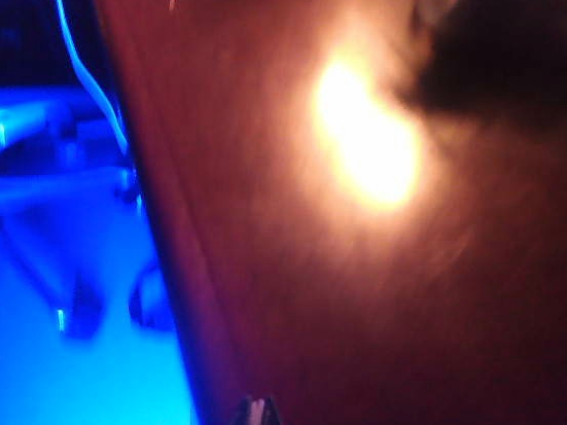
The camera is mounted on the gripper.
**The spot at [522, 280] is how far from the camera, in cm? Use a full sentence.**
The photo places the spot at [522, 280] at a depth of 19.5cm.

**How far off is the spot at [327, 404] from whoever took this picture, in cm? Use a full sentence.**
The distance from the camera to the spot at [327, 404] comes out to 15.4cm.

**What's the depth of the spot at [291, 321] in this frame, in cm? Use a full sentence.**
The camera sees the spot at [291, 321] at a depth of 17.5cm.

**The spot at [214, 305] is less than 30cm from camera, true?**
Yep.

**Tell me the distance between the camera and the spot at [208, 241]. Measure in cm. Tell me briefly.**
The spot at [208, 241] appears at a camera distance of 19.8cm.

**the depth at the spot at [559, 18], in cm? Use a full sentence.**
From where the picture was taken, the spot at [559, 18] is about 29.6cm away.

